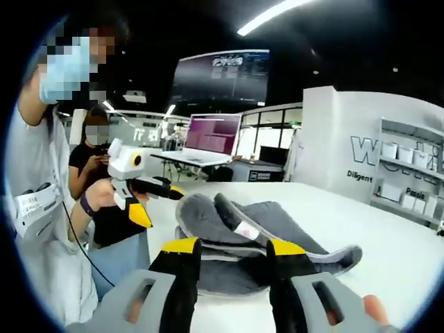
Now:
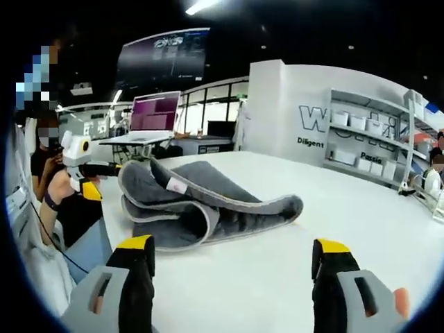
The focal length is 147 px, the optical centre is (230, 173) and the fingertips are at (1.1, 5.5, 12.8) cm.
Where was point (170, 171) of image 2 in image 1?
[240, 213]
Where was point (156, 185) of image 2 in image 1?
[221, 225]
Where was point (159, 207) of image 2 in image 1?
[221, 248]
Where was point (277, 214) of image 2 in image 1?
[335, 263]
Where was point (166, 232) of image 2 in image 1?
[226, 276]
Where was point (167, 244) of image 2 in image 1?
[226, 289]
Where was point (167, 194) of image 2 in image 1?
[233, 237]
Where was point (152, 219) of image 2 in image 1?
[209, 258]
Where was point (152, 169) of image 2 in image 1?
[217, 205]
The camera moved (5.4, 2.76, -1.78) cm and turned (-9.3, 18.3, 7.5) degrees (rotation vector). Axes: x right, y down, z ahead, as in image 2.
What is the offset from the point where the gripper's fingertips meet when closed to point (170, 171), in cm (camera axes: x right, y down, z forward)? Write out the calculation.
Same point in image 1: (240, 213)
Lens distortion: too large to triangulate
Estimated depth ~ 22.2 cm
Right of the camera ~ -9.6 cm
Down from the camera ~ -0.4 cm
Offset = (right, down, depth) - fingertips = (-9.6, -0.4, 22.2) - (1.1, 5.5, 12.8) = (-10.7, -5.9, 9.4) cm
Between the fingers? no
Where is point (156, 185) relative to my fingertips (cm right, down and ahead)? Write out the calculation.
Same point in image 1: (221, 225)
Lens distortion: too large to triangulate
Estimated depth ~ 22.2 cm
Right of the camera ~ -12.4 cm
Down from the camera ~ 2.0 cm
Offset = (right, down, depth) - fingertips = (-12.4, 2.0, 22.2) - (1.1, 5.5, 12.8) = (-13.5, -3.5, 9.4) cm
Between the fingers? no
